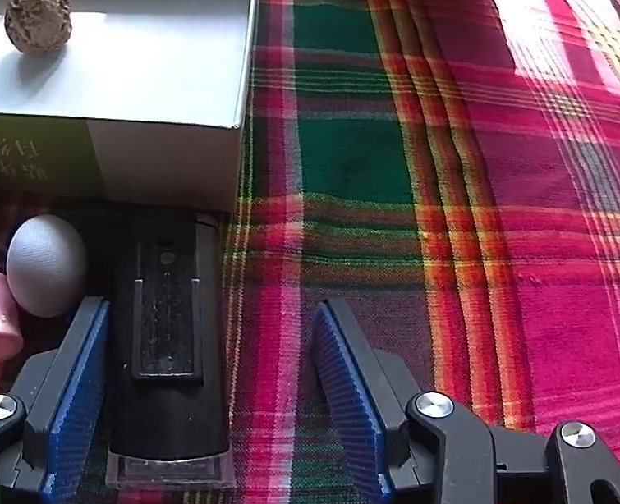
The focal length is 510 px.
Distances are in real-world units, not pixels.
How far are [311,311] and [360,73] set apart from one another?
101mm

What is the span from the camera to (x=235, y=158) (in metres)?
0.12

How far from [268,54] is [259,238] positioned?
3.33 inches

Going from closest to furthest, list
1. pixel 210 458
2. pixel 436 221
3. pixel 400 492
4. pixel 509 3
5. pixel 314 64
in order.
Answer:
1. pixel 400 492
2. pixel 210 458
3. pixel 436 221
4. pixel 314 64
5. pixel 509 3

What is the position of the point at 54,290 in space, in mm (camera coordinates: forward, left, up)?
(107, 59, -10)

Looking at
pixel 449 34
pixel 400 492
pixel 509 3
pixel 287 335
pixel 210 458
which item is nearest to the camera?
pixel 400 492

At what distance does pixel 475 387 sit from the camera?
129mm

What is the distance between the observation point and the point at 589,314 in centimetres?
14.5

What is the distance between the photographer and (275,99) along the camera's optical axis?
17.2 centimetres

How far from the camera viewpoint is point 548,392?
130mm

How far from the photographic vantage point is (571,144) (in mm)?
185

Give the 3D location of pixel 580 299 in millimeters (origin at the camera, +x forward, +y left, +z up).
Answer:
(148, -89, -18)

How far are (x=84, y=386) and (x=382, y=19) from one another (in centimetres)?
19.4

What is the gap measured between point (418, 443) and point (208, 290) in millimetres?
62

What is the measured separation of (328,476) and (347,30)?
6.78 inches

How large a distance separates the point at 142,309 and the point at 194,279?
15 mm

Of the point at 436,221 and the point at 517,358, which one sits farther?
the point at 436,221

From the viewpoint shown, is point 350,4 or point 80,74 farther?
point 350,4

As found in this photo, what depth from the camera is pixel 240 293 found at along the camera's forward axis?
5.24 inches

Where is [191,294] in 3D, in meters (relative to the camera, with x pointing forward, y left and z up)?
(0.117, 0.028, -0.010)

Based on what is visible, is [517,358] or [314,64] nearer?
[517,358]

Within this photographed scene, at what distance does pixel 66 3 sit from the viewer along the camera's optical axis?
0.526ft

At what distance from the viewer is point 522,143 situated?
0.591ft
